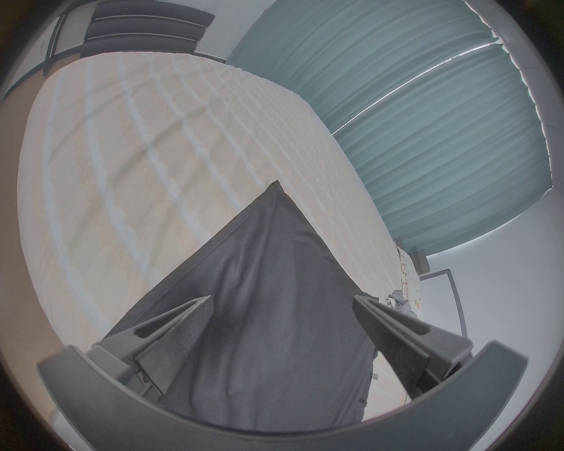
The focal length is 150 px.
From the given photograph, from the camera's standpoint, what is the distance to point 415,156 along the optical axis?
1014 millimetres

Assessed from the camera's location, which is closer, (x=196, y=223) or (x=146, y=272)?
(x=146, y=272)

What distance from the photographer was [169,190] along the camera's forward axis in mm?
168

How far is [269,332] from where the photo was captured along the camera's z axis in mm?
186

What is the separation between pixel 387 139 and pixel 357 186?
710mm

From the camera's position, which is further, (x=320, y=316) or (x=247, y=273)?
(x=320, y=316)

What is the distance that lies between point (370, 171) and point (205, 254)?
5.117 ft

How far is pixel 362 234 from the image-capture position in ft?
1.974

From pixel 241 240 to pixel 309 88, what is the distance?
65.29 inches

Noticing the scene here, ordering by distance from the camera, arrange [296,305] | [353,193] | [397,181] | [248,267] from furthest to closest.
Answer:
[397,181]
[353,193]
[296,305]
[248,267]

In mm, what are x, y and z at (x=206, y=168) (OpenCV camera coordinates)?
(-117, -89, 216)

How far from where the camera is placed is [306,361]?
202mm

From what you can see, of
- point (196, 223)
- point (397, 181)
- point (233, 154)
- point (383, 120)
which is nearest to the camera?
point (196, 223)

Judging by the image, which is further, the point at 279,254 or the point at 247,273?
the point at 279,254

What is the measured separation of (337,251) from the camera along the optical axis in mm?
395

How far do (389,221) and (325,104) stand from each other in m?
1.353

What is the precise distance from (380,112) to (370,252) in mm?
1261

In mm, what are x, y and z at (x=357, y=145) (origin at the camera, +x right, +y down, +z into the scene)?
(706, -742, 1226)

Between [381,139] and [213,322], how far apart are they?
1.618 m

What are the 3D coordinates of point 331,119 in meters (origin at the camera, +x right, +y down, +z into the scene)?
(0.466, -0.999, 1.211)

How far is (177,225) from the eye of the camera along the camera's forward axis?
164 mm

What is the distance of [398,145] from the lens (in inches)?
41.37

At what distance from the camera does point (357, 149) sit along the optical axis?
124.3 cm
